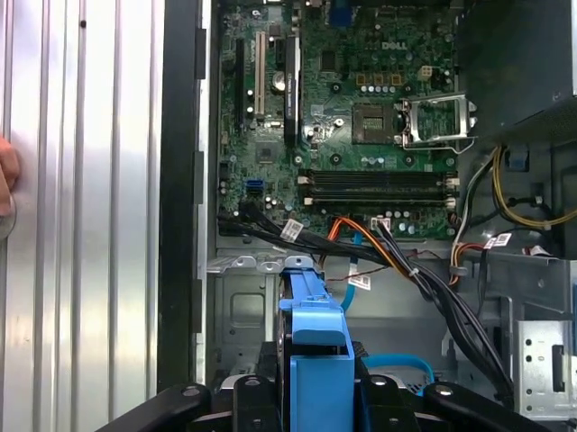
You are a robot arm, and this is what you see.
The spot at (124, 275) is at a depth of 381 millimetres.
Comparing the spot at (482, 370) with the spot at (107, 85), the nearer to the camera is the spot at (482, 370).
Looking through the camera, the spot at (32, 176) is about 386 millimetres away.
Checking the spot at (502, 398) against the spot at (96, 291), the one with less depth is the spot at (502, 398).
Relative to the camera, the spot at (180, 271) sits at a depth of 206 millimetres.
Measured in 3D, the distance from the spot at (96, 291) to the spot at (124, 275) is 34 millimetres.
